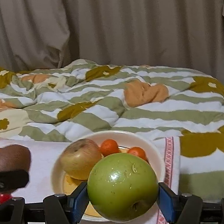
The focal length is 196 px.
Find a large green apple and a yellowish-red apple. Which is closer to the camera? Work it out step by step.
Large green apple: at (123, 187), depth ~ 11.4 cm
Yellowish-red apple: at (81, 158), depth ~ 30.8 cm
Compare the depths: 11.4 < 30.8
Answer: large green apple
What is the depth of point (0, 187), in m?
0.14
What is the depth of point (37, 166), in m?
0.39
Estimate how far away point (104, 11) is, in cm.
117.1
